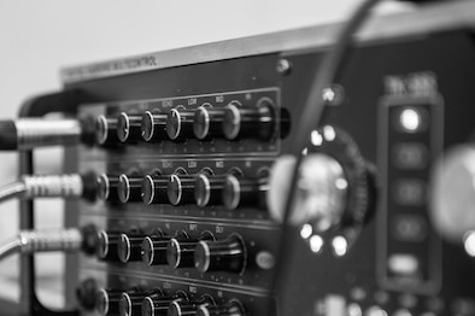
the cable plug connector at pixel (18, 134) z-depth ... 55.4 cm
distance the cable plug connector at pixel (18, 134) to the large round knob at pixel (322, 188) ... 19.4 cm
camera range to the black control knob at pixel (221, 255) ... 45.0 cm
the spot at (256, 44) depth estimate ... 45.0 cm
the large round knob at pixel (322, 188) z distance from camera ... 40.0 cm
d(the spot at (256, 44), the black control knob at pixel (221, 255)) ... 7.2 cm
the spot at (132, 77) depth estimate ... 52.1 cm
